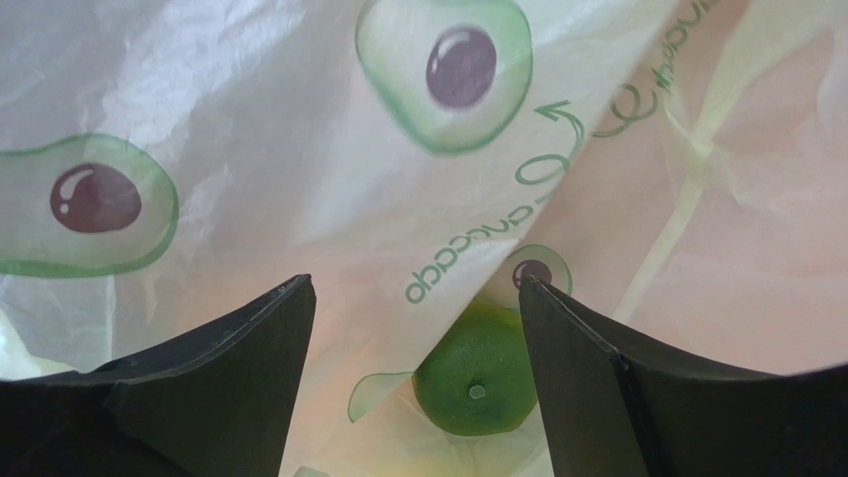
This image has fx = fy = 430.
the green round plastic fruit left-right relation to gripper	right
